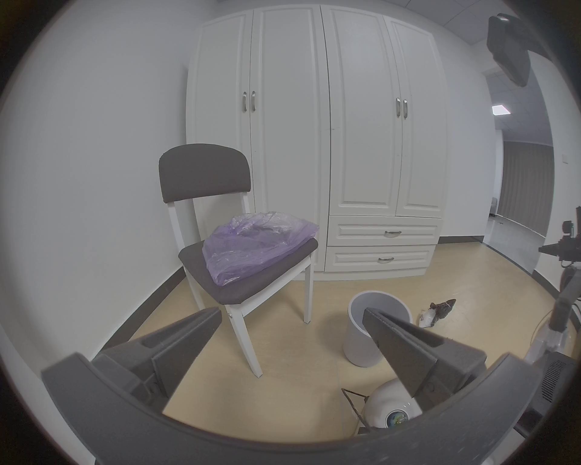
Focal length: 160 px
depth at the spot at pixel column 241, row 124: 68 centimetres
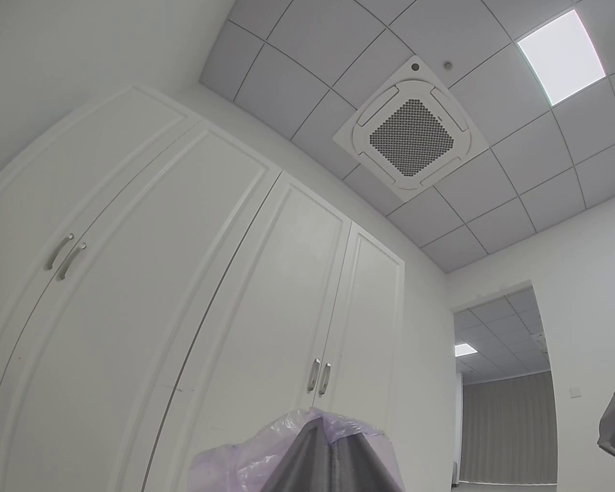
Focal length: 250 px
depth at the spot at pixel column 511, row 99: 135 centimetres
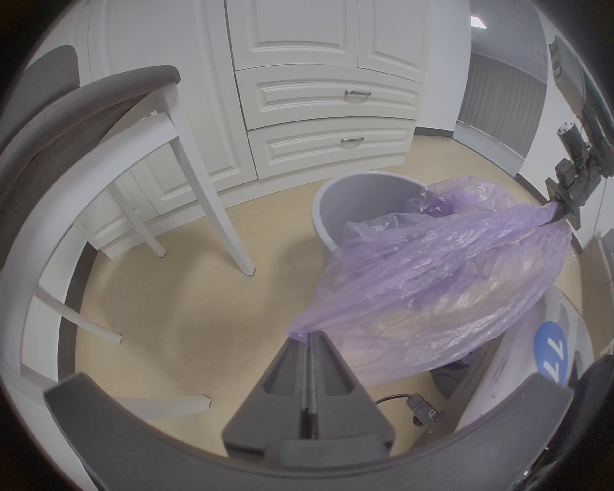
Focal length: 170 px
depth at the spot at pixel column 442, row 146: 115 centimetres
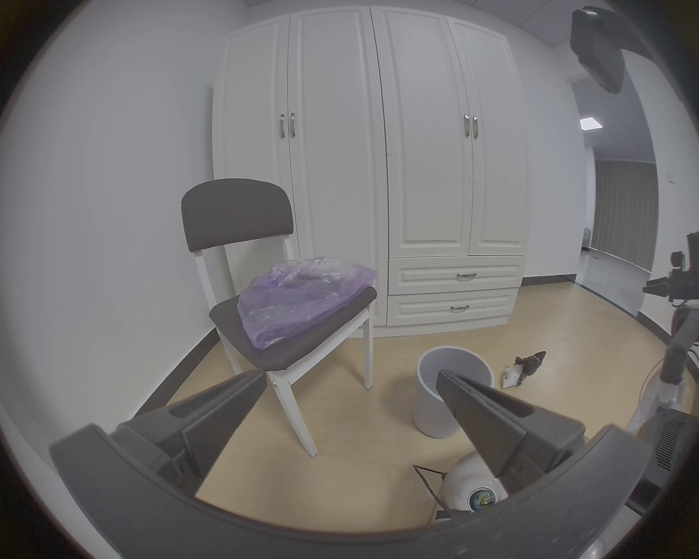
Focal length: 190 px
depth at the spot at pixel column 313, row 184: 73 centimetres
